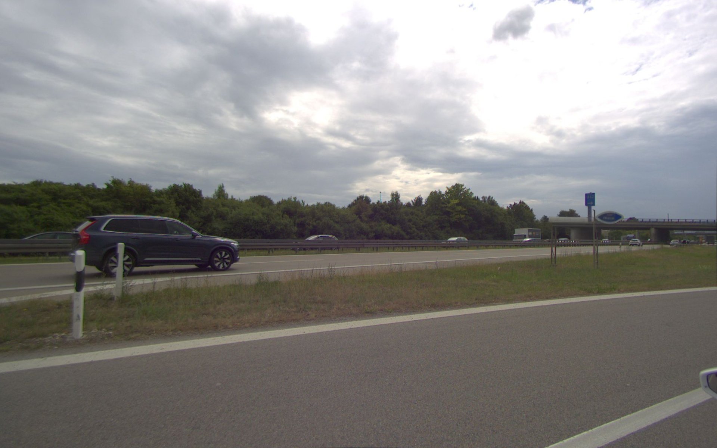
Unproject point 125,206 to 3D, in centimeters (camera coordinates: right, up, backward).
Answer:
(-2396, 199, -3739)

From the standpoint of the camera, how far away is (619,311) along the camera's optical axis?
6728 millimetres

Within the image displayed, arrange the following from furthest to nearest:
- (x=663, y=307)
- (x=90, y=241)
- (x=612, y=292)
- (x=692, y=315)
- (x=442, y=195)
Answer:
1. (x=442, y=195)
2. (x=90, y=241)
3. (x=612, y=292)
4. (x=663, y=307)
5. (x=692, y=315)

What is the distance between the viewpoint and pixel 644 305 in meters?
7.30

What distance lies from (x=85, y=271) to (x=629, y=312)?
13.6 meters

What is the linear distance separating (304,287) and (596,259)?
23.0 m

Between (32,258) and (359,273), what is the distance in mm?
8416

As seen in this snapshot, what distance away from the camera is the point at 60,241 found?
31.8 feet

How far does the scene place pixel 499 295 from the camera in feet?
25.7

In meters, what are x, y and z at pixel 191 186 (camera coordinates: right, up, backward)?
(-18.34, 4.20, -39.77)

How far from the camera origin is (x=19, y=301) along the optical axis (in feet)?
20.4

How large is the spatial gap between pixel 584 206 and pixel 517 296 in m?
12.1

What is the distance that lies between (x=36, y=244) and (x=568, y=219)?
20.2 meters

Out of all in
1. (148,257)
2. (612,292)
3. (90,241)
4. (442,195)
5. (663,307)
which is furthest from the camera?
(442,195)

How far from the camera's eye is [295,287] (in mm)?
8661

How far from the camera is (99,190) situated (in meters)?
35.3

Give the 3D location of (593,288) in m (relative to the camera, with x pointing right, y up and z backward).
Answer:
(5.75, -1.46, -9.12)

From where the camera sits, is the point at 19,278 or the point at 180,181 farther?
the point at 180,181

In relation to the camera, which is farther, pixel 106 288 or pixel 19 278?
pixel 19 278

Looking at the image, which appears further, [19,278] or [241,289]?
[19,278]

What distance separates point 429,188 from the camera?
73828 mm

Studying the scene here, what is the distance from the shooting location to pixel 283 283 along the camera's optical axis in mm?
8511

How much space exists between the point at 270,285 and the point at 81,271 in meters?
6.46
